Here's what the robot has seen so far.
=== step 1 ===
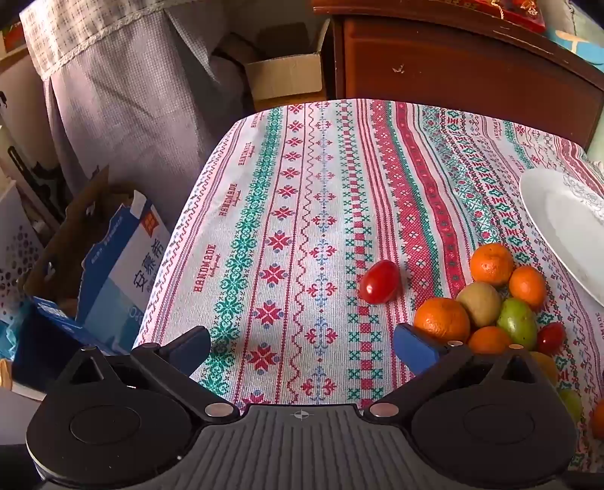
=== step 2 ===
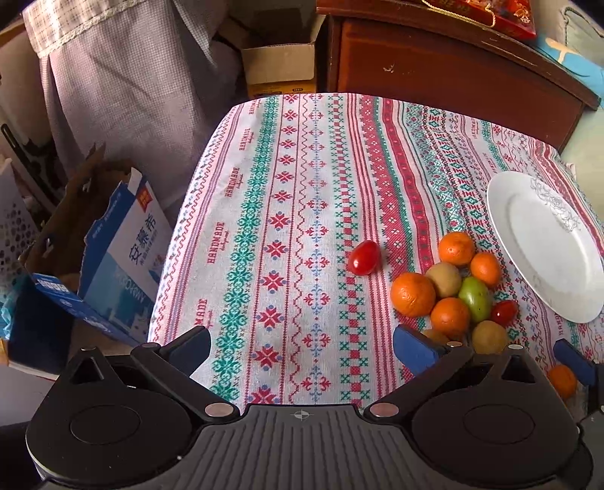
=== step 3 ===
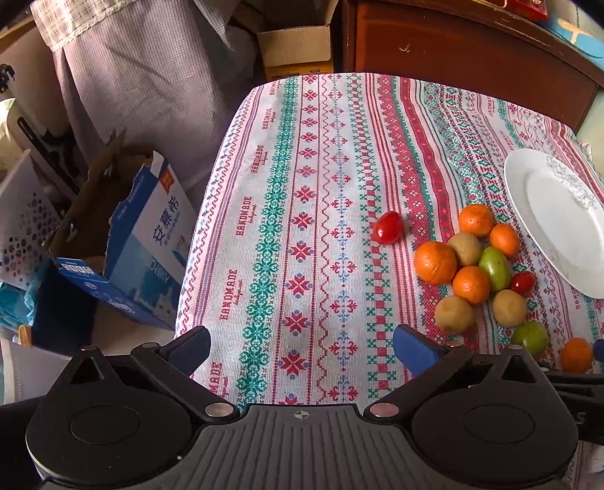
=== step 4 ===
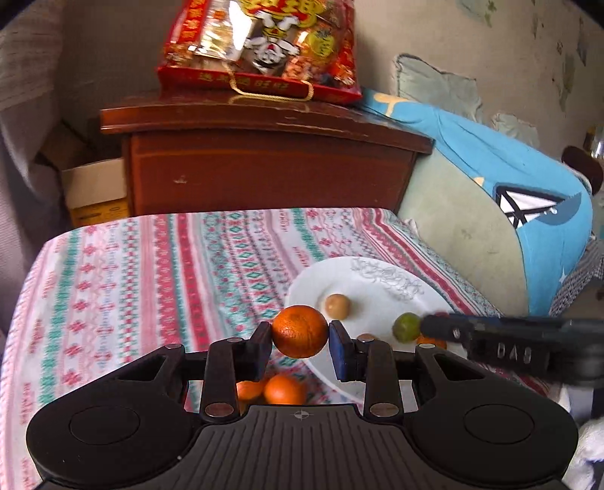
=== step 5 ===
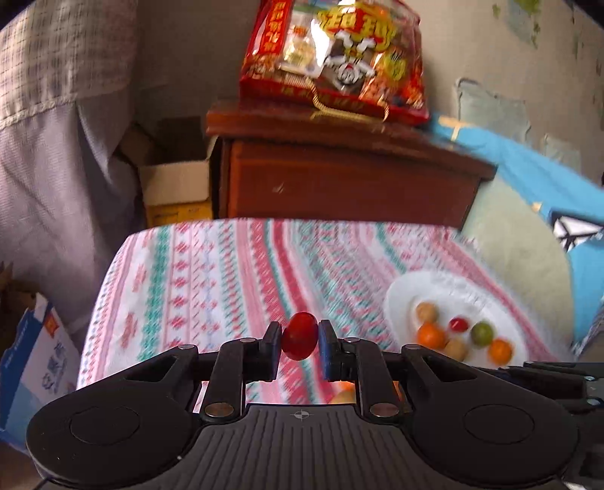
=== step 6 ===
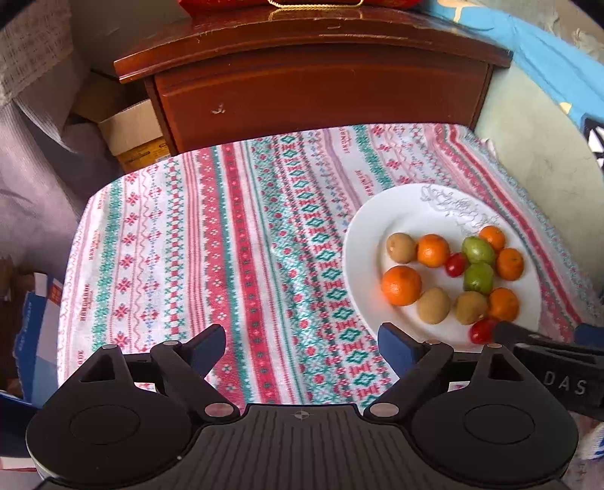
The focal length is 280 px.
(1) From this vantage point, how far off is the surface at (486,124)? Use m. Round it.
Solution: 0.35
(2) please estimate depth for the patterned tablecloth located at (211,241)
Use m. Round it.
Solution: 0.26
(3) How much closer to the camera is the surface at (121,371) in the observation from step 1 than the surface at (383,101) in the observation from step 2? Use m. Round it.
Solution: 0.24
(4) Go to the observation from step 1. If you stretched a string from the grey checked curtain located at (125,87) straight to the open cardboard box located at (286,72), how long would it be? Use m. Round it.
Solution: 0.26
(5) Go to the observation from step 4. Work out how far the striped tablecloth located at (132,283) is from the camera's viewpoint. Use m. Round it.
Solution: 0.26
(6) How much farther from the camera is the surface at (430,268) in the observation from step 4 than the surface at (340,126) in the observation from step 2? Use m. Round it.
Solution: 0.07
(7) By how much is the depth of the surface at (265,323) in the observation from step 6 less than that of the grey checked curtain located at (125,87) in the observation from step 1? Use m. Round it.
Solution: 0.09
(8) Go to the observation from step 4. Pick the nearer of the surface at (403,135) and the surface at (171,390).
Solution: surface at (171,390)
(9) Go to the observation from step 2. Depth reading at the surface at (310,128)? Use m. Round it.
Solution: 0.32
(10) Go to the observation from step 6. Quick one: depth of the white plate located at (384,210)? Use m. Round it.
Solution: 0.26
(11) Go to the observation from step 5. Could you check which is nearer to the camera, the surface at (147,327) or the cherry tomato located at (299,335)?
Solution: cherry tomato located at (299,335)
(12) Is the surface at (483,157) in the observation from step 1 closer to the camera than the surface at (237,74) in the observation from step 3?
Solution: Yep.
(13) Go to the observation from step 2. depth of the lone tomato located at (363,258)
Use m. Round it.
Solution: 0.20
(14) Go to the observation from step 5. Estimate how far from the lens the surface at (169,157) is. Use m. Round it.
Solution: 0.63
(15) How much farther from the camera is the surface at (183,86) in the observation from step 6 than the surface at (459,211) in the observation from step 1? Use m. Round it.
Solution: 0.03
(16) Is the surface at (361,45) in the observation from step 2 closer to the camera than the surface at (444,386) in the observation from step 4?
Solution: Nope.
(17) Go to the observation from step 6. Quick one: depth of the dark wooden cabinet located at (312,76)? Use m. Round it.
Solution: 0.26
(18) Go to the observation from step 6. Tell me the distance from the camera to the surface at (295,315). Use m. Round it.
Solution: 0.22
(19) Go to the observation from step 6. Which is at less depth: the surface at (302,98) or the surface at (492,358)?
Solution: surface at (492,358)
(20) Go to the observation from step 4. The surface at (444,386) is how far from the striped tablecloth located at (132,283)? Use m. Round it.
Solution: 0.30
